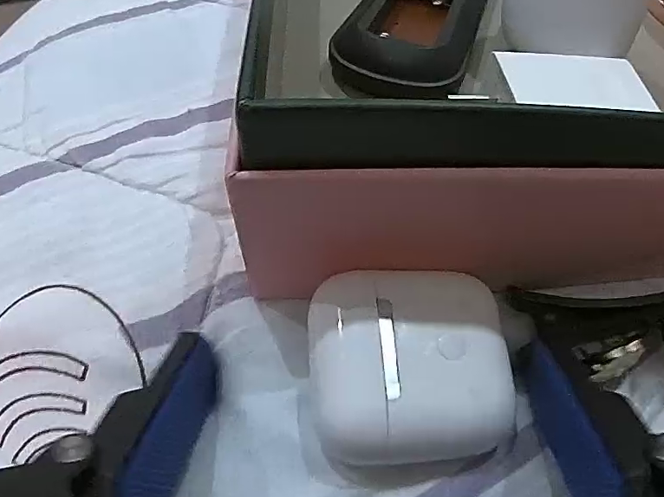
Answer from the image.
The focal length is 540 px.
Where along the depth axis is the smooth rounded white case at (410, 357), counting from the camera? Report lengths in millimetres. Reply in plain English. Along the camera's viewing axis, the smooth rounded white case at (410, 357) is 97 mm out.
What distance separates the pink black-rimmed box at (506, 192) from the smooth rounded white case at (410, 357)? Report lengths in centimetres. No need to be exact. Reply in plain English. Between the pink black-rimmed box at (506, 192) and the smooth rounded white case at (410, 357), the distance is 4 cm.
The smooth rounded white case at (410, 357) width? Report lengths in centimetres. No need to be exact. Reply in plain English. The width of the smooth rounded white case at (410, 357) is 4 cm.
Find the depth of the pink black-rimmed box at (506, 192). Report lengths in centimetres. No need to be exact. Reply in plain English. The camera is separated from the pink black-rimmed box at (506, 192) by 10 cm.
